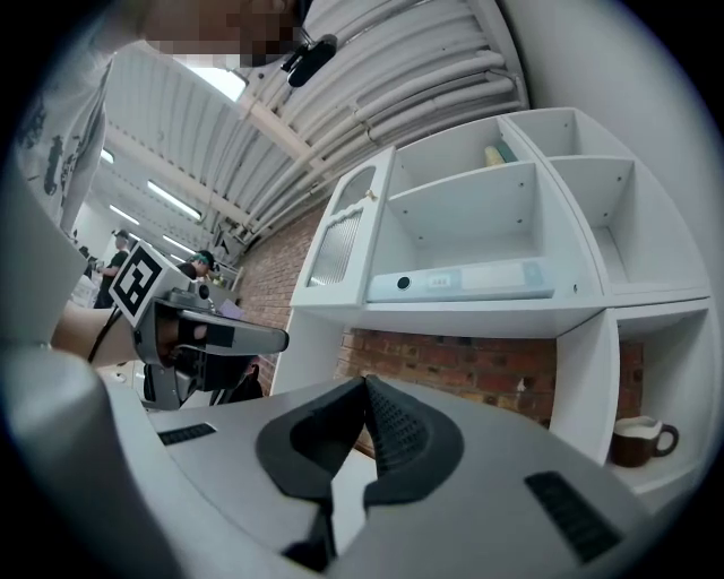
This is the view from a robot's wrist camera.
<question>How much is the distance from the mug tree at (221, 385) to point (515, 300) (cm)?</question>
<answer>Not in view</answer>
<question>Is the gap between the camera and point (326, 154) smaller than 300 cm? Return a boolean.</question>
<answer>True</answer>
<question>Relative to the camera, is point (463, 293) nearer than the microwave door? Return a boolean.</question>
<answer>No microwave door visible</answer>
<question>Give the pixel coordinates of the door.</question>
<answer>(339, 243)</answer>
